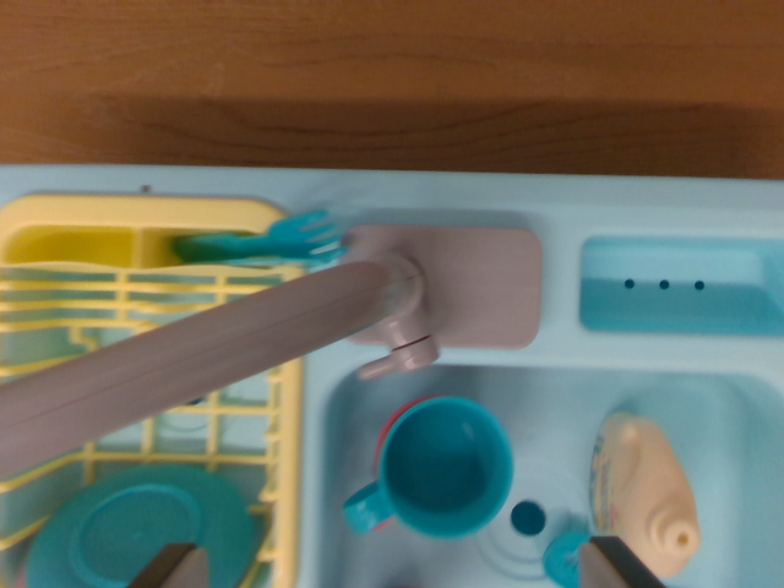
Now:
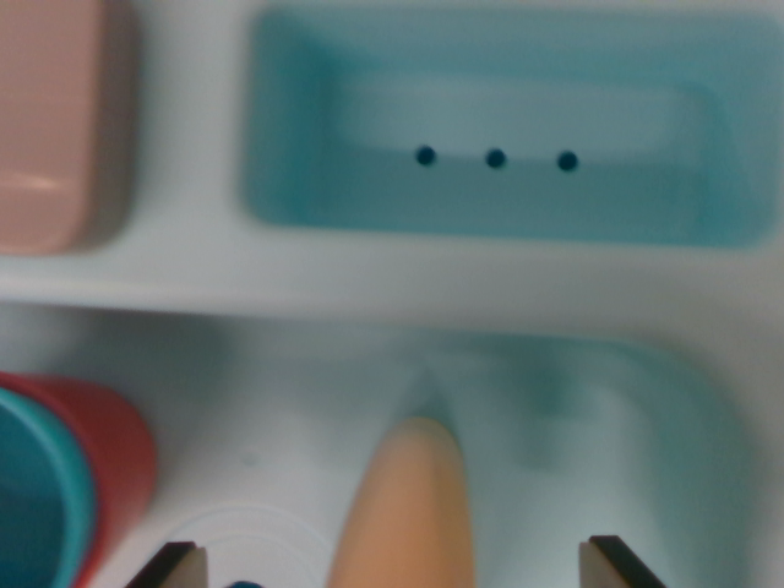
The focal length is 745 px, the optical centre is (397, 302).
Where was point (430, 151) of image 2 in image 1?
[632, 281]
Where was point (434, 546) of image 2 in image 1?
[675, 459]
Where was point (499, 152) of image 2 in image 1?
[666, 281]
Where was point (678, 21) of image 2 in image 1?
[759, 239]
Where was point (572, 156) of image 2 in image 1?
[702, 283]
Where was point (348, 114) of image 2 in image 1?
[593, 266]
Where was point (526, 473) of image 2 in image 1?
[675, 438]
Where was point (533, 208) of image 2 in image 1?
[684, 308]
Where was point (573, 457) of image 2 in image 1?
[700, 428]
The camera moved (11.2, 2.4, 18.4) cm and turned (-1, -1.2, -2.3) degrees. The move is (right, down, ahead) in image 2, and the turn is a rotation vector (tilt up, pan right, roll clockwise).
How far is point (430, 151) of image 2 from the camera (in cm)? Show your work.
Same point in image 1: (632, 281)
Lens distortion: small
Corrected for the turn = (632, 281) rotated by (1, 1.2, 2.3) degrees = (650, 278)
Parallax in x = 650 - 430 = 220 px
Pixels from centre = 650 - 397 = 253 px
Depth = (focal length × move right - pixels from centre × move ahead) / parallax = (745 × 11.2 - 253 × 18.4) / 220 = (8344 - 4655.2) / 220 = 3688.8 / 220 = 16.8 cm
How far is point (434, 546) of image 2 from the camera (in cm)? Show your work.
Same point in image 1: (675, 459)
Lens distortion: small
Corrected for the turn = (675, 459) rotated by (1, 1.2, 2.3) degrees = (686, 458)
Parallax in x = 686 - 434 = 252 px
Pixels from centre = 686 - 397 = 289 px
Depth = (focal length × move right - pixels from centre × move ahead) / parallax = (745 × 11.2 - 289 × 18.4) / 252 = (8344 - 5317.6) / 252 = 3026.4 / 252 = 12.0 cm
